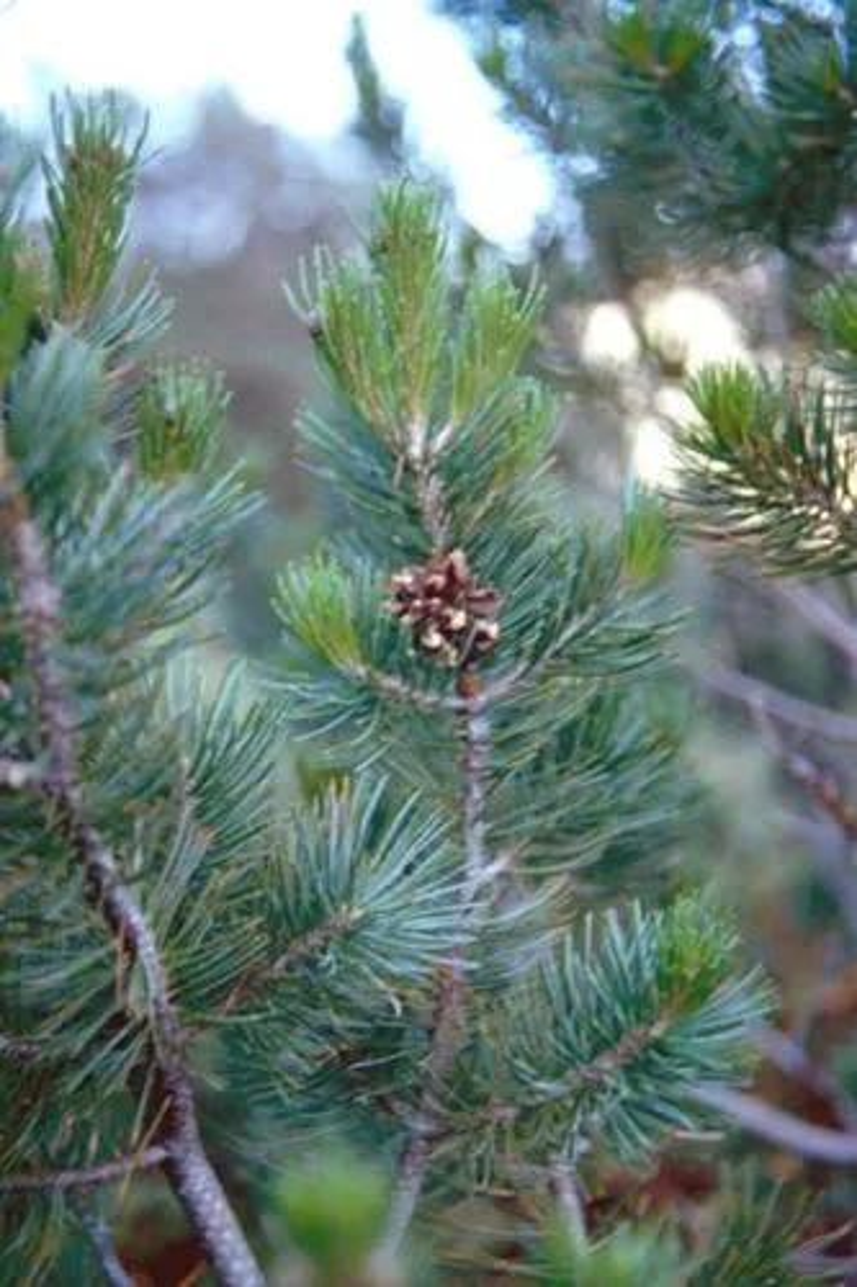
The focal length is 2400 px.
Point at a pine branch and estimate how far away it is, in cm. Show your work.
Pixel: (451, 974)
Edges: (395, 1252), (477, 680)
Apparent size = sqrt((477 - 395)^2 + (1252 - 680)^2) = 578 px
Physical size ≈ 21.0 cm
Depth = focal length * physical size / apparent size = 2400 * 21.0 / 578 = 87.2 cm
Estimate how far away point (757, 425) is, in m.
0.928
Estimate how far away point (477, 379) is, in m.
0.828
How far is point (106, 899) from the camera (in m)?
0.750
